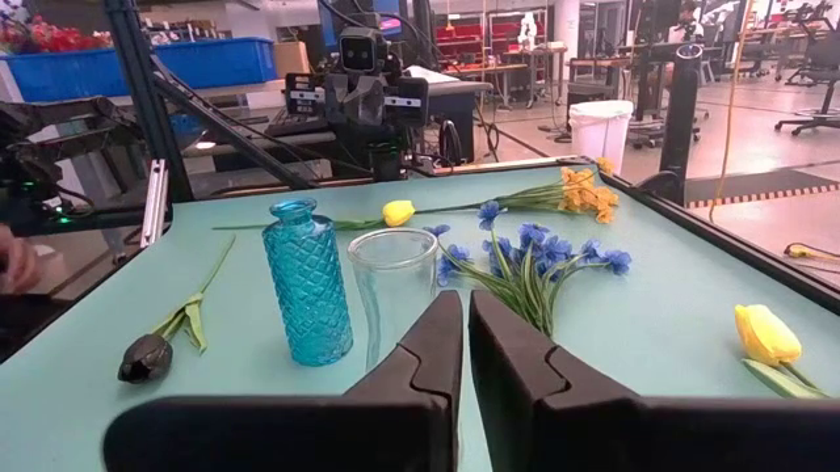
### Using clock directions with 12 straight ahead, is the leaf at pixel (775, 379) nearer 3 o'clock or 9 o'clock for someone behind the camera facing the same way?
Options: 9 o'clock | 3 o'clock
3 o'clock

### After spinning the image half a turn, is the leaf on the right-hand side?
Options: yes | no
no

